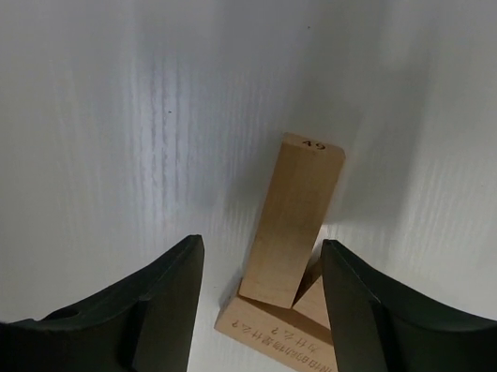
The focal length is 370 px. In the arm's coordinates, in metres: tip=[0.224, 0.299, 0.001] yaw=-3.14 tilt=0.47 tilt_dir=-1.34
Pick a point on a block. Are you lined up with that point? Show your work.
Block: pixel (309, 163)
Going straight down, the gripper lands at: (259, 245)
Gap right in the image ≈ 0.019 m
Gap up in the image ≈ 0.036 m
Image right, in the arm's axes = (cos(yaw), sin(yaw)) = (cos(-3.14), sin(-3.14)) = (-1.000, -0.002)
Image up, in the arm's axes = (-sin(yaw), cos(yaw)) = (0.002, -1.000)
Move = gap right × image right + gap up × image up = 0.019 × (-1.000, -0.002) + 0.036 × (0.002, -1.000) = (-0.019, -0.036) m
Target = tip + move = (0.224, 0.299) + (-0.019, -0.036) = (0.205, 0.263) m
Length of the move = √((-0.019)² + (-0.036)²) = 0.041 m
Lined up (within 0.02 m)? 0.041 ≥ 0.02, so no
